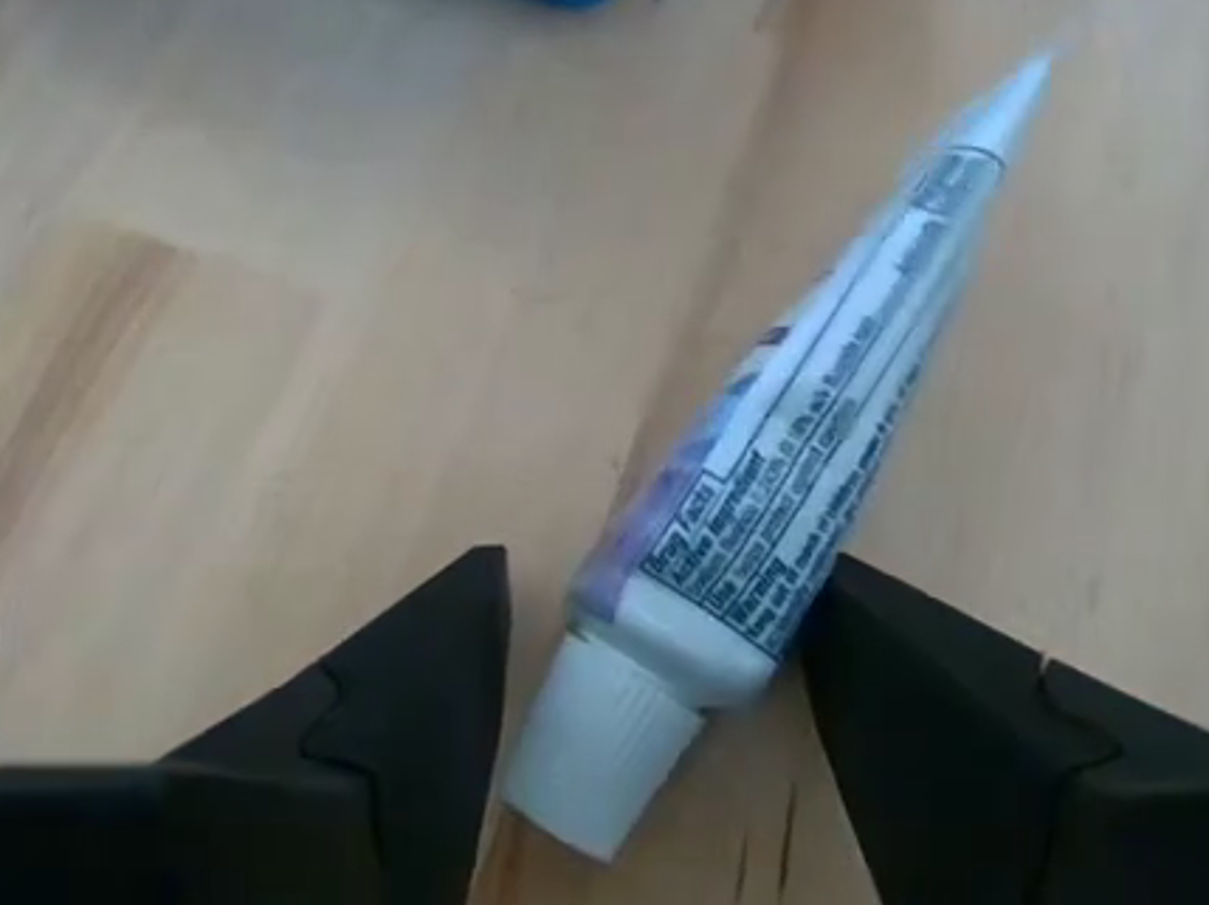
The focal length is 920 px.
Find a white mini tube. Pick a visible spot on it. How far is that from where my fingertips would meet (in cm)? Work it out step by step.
Where the fingertips would meet: at (658, 596), depth ≈ 11.0 cm
White mini tube: at (821, 458), depth ≈ 9.3 cm
Ahead = object depth - fingertip depth = 9.3 - 11.0 = -1.7 cm
Right of the fingertips ≈ 1.5 cm
Down from the fingertips ≈ -1.7 cm
Total distance = √(ahead² + right² + down²) = √((-1.7)² + 1.5² + (-1.7)²) = 2.8 cm
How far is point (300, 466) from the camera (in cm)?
11.8
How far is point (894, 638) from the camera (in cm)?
8.0
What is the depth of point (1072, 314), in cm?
12.1
